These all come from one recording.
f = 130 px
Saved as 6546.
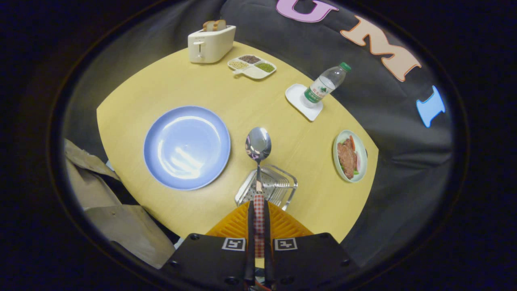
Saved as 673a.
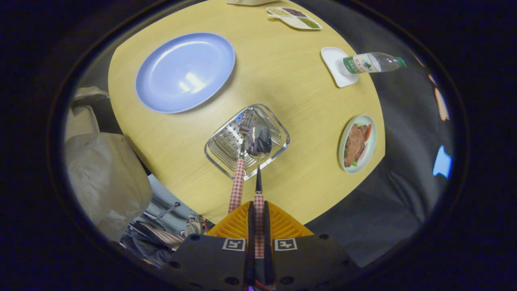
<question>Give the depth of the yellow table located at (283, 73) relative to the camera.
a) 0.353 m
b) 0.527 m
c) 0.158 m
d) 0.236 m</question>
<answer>d) 0.236 m</answer>
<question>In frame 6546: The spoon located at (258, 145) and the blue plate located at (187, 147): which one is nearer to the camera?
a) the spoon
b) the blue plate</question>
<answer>a) the spoon</answer>
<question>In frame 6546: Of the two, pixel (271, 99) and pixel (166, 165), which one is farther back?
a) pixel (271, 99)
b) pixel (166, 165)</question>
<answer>a) pixel (271, 99)</answer>
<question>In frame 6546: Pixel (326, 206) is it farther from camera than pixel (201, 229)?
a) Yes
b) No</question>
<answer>a) Yes</answer>
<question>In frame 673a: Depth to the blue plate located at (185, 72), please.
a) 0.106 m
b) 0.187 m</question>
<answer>b) 0.187 m</answer>
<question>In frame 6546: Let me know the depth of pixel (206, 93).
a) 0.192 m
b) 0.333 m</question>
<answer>b) 0.333 m</answer>
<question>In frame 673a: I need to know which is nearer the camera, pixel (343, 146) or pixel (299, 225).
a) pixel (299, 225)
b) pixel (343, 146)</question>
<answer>a) pixel (299, 225)</answer>
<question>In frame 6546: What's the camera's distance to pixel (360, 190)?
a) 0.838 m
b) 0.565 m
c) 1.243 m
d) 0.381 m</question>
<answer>d) 0.381 m</answer>
